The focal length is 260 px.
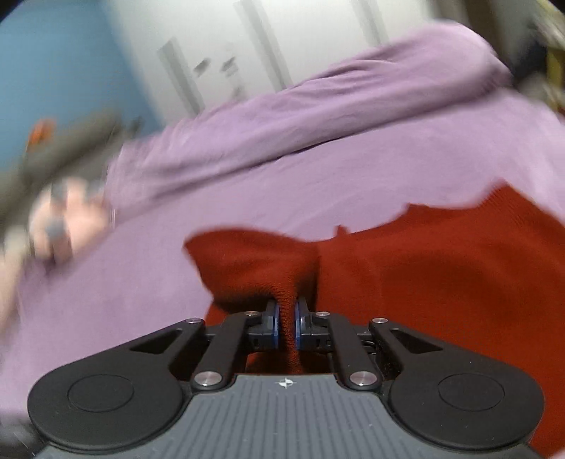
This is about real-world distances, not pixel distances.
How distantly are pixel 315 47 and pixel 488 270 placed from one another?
2023 millimetres

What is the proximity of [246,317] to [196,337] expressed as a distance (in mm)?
24

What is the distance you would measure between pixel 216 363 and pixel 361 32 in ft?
6.929

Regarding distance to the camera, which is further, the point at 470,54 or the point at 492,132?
the point at 470,54

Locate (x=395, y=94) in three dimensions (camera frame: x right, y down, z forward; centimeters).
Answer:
(24.9, -33.3, 49.7)

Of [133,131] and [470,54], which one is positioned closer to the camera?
[470,54]

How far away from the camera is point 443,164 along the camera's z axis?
330mm

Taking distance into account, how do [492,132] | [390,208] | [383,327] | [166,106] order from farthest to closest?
[166,106]
[492,132]
[390,208]
[383,327]

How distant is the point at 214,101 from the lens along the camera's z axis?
6.511 ft

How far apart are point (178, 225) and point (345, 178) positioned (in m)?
0.348

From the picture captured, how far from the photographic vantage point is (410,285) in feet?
0.554

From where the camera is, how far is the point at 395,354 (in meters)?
0.065

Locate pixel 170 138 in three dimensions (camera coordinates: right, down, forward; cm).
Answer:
(-45.6, -39.5, 90.2)

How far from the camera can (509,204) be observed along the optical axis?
0.185 metres

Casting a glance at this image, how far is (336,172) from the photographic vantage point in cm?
43.3

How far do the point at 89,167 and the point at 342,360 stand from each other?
1751 millimetres

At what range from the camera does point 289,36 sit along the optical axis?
5.018 ft

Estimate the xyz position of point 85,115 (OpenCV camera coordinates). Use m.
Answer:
(-1.531, -0.946, 1.391)

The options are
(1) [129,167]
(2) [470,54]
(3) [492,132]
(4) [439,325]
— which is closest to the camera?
(4) [439,325]

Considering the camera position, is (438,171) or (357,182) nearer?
(438,171)

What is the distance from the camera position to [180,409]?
0.146ft

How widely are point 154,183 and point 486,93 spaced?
105.4 cm

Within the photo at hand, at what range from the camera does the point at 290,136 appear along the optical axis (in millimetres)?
573
